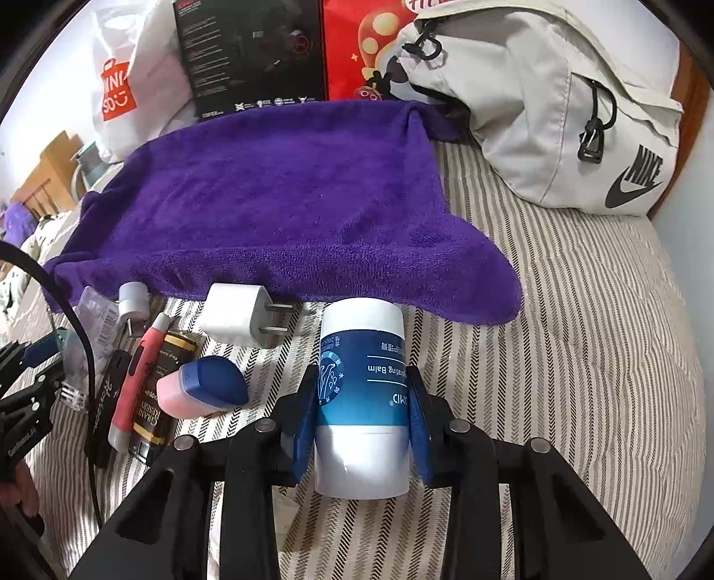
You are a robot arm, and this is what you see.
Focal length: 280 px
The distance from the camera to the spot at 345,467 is 8.1 centimeters.
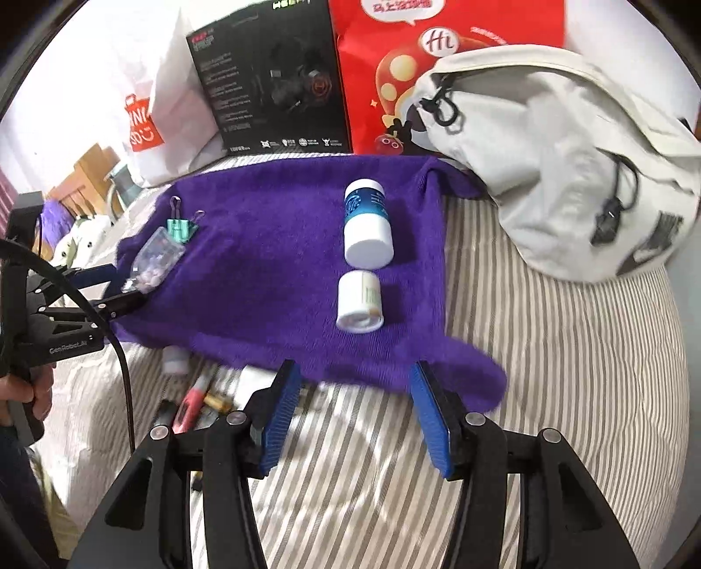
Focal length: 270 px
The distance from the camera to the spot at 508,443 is 6.7 centimeters.
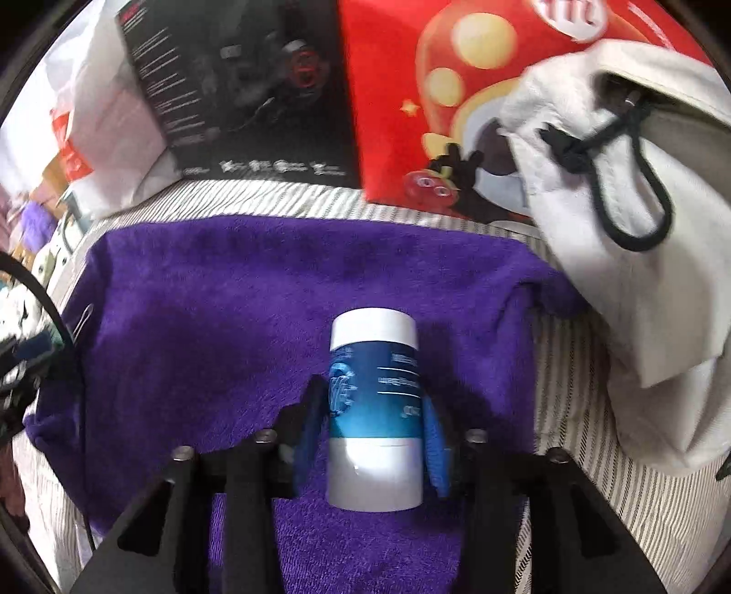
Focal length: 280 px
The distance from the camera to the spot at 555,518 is 4.1 centimeters.
